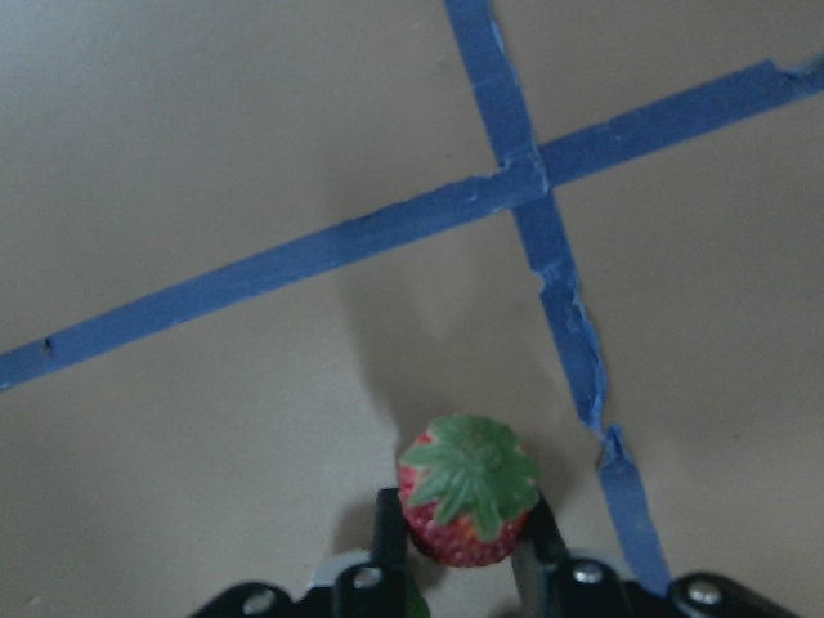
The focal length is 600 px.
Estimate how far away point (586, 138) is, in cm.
13.2
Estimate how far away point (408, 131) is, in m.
0.14
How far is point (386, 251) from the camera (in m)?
0.15
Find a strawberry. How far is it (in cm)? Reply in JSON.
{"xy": [468, 475], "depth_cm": 12.6}
